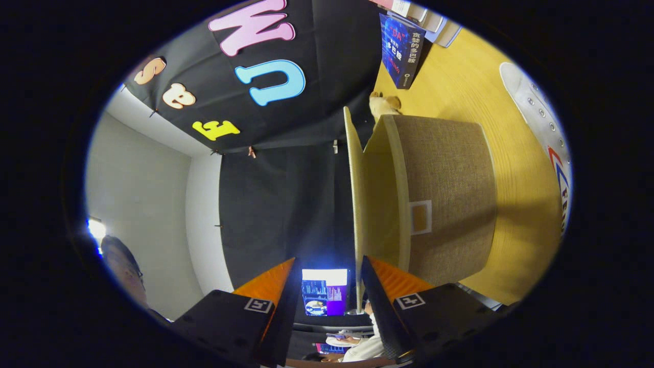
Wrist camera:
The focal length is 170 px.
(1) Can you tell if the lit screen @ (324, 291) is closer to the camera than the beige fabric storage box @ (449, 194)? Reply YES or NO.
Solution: NO
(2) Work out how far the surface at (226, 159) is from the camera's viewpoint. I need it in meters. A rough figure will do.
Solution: It's 1.28 meters away.
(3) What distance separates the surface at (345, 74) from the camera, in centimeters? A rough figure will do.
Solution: Roughly 61 centimeters.
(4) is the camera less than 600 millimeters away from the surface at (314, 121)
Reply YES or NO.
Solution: NO
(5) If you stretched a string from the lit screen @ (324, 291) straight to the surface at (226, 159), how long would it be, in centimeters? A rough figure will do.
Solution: About 144 centimeters.
